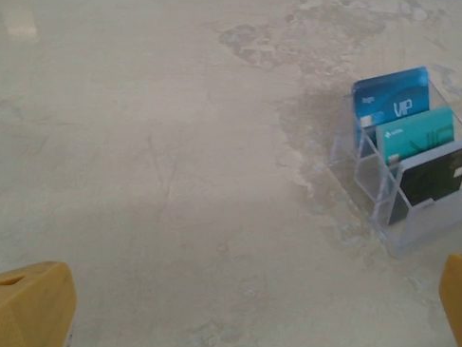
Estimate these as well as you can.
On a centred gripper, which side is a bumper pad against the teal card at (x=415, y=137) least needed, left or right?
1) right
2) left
2
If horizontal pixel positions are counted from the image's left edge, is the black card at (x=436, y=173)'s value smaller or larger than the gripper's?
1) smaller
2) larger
2
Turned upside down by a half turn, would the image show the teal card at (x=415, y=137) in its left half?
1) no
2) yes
2
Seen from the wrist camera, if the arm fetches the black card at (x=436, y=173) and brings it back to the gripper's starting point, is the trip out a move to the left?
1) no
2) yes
1
